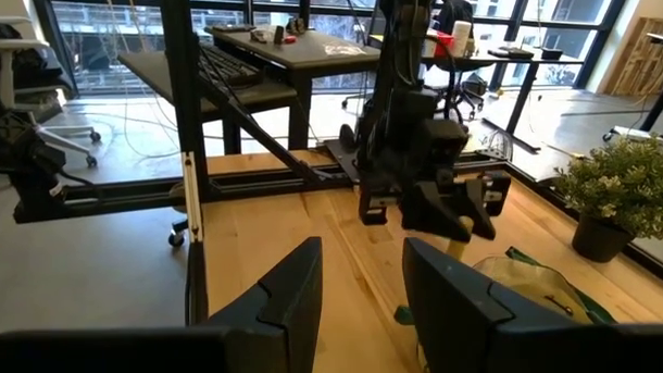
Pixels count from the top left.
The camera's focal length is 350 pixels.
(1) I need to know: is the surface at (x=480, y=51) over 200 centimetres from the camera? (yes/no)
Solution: yes
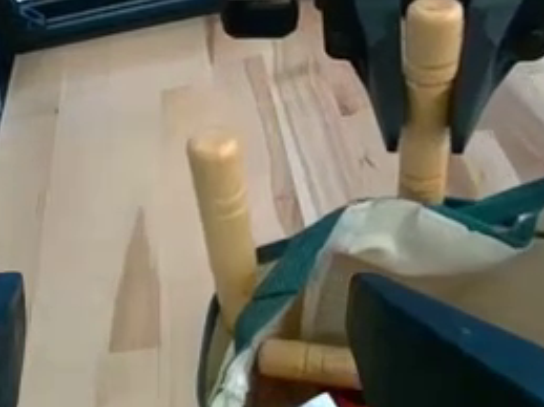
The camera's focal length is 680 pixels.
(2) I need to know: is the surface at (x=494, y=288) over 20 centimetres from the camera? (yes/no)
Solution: yes
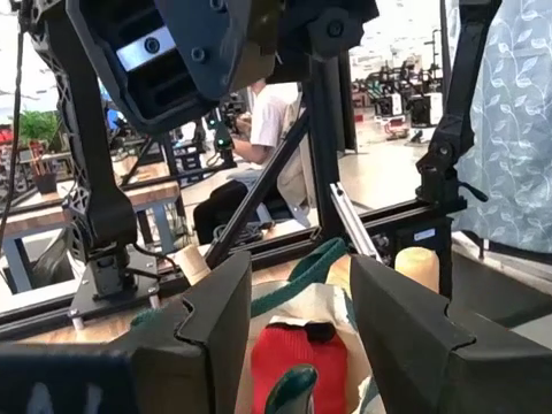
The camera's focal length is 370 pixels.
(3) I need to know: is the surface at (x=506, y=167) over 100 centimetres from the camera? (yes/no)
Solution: yes
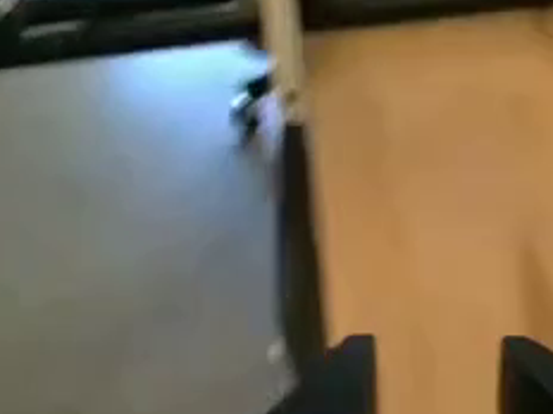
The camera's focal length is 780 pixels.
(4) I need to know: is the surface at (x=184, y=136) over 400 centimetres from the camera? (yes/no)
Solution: no
